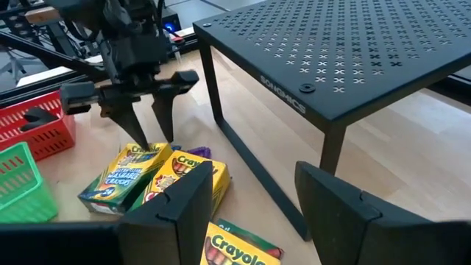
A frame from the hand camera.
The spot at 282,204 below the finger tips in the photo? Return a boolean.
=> true
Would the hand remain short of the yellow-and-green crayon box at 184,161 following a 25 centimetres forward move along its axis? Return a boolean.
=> false
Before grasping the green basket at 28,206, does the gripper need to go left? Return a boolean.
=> true
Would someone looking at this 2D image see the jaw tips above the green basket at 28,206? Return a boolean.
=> true
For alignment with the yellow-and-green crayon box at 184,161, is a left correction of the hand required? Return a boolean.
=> true
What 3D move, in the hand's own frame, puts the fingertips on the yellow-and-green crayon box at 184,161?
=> left by 6.8 centimetres / down by 7.3 centimetres / forward by 14.7 centimetres
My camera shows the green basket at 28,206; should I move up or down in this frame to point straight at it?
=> down
